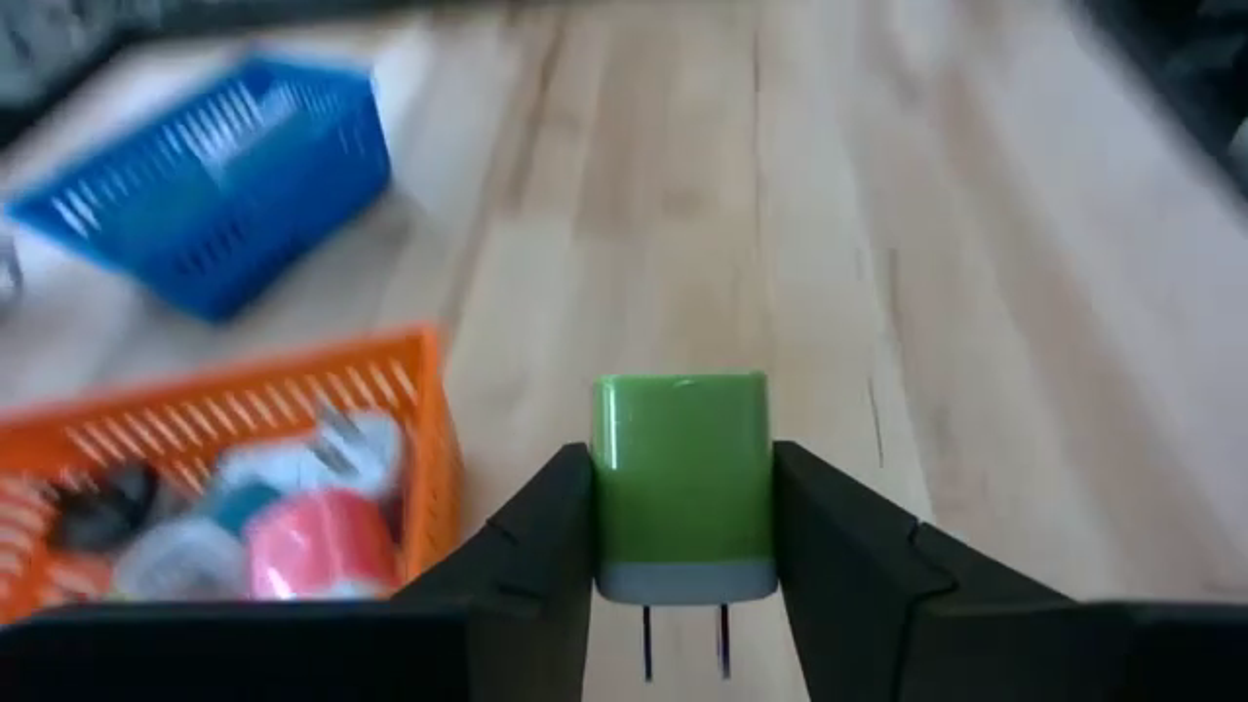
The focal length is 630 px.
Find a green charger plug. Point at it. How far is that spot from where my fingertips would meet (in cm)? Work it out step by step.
Where the fingertips would meet: pixel (688, 467), depth ≈ 11.0 cm
Green charger plug: pixel (681, 484), depth ≈ 8.9 cm
Forward = object depth - fingertip depth = 8.9 - 11.0 = -2.1 cm
Right of the fingertips ≈ -0.3 cm
Down from the fingertips ≈ -0.1 cm
Distance = √(forward² + right² + down²) = √((-2.1)² + (-0.3)² + (-0.1)²) = 2.1 cm
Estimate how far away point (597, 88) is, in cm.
38.3
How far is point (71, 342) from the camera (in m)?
0.31
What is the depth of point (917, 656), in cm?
6.0
